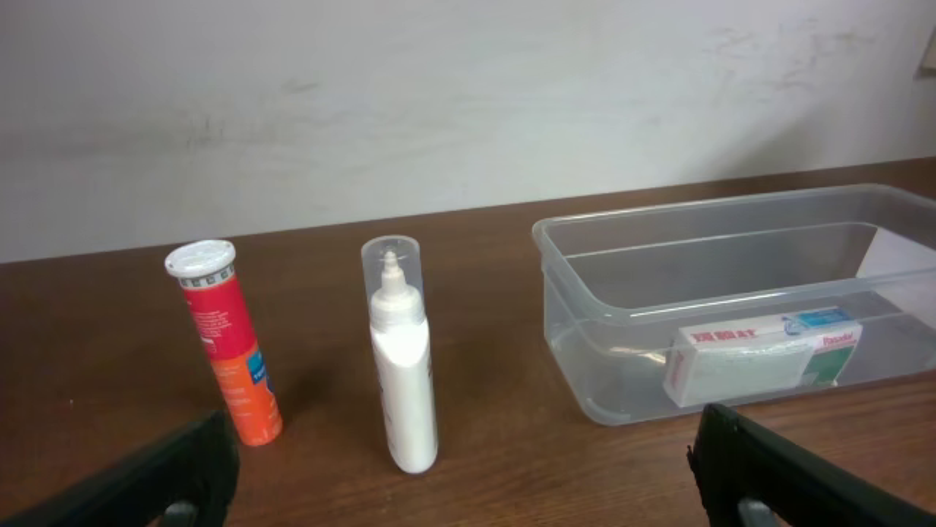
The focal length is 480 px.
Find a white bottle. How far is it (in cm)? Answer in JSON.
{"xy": [398, 314], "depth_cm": 23.9}
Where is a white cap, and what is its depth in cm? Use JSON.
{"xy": [199, 258], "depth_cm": 25.0}
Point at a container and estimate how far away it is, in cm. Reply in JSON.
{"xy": [658, 270], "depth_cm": 40.1}
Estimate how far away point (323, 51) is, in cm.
52.4
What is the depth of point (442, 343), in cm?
40.0
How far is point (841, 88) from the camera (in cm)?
68.8
